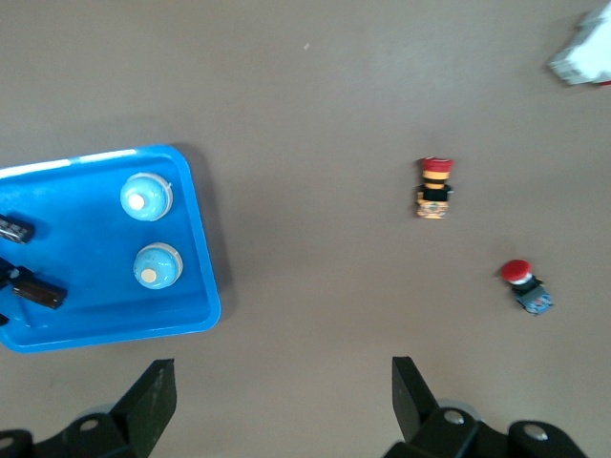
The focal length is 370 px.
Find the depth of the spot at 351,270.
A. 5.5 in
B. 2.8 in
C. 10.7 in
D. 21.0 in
D. 21.0 in

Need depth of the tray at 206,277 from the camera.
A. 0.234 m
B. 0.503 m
B. 0.503 m

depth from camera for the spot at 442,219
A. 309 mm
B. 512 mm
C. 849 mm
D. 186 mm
B. 512 mm

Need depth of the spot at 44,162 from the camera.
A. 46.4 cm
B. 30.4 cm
A. 46.4 cm

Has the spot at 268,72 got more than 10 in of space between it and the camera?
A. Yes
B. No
A. Yes

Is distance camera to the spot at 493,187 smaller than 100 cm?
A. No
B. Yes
B. Yes

